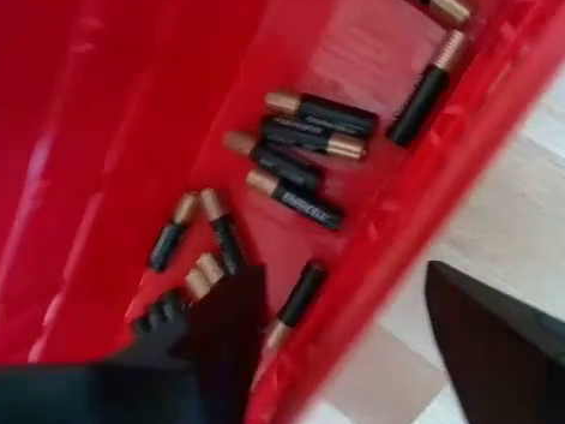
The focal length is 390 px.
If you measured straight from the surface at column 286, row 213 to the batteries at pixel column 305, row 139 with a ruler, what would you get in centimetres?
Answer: 3.4 cm
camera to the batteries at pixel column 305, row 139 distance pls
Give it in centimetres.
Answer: 15.5 cm
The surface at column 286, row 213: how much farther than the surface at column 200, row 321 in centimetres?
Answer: 9.9 cm
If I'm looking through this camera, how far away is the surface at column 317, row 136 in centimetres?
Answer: 15.4 cm
